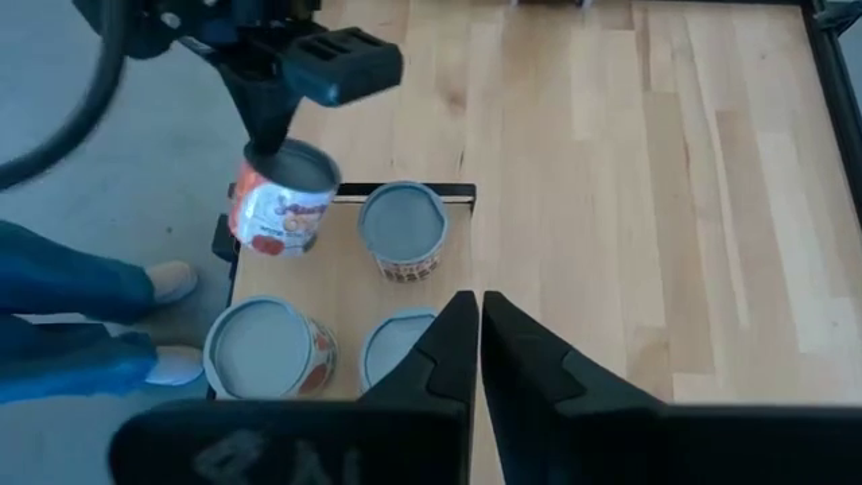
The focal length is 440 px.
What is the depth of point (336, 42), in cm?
21.0
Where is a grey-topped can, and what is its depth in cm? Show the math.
Position in the image: (402, 214)
Edges: (403, 182), (403, 282)
Size in pixels = 282 - 182 = 100 px
Physical size: about 7.7 cm
Depth = focal length * physical size / size in pixels = 440 * 7.7 / 100 = 33.9 cm
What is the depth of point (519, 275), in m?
0.511
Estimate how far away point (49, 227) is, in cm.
139.2
